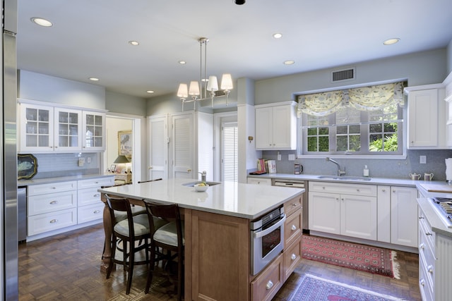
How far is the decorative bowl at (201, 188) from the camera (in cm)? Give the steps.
Endpoints: (193, 187), (208, 187)
True size ≈ 15.4 cm
Size in the image = 208 − 193 = 15 px
Focal length ≈ 250 px
Depth = focal length × true size / size in the image = 250 × 15.4 / 15 = 256.7 cm
